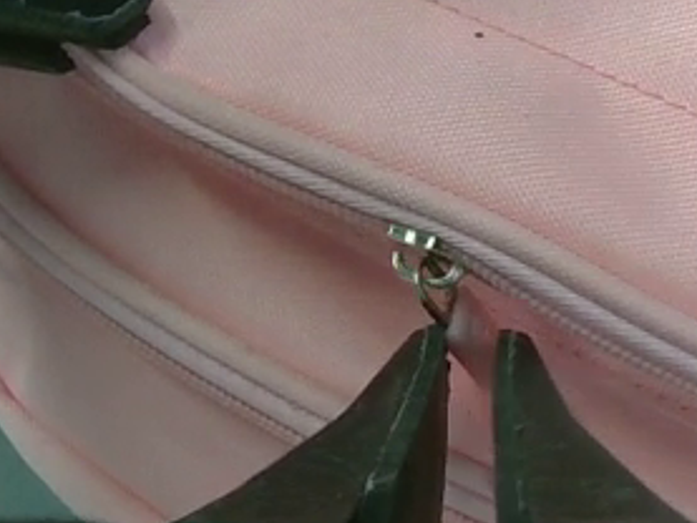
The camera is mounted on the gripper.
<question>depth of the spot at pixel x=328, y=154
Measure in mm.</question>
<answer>About 143 millimeters.</answer>
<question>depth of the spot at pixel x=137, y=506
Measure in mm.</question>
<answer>About 193 millimeters.</answer>
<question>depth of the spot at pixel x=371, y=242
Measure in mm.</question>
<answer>About 152 millimeters.</answer>
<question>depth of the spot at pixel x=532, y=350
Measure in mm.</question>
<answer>About 131 millimeters.</answer>
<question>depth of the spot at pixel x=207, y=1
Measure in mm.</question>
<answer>About 157 millimeters.</answer>
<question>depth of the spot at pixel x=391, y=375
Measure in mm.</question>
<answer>About 125 millimeters.</answer>
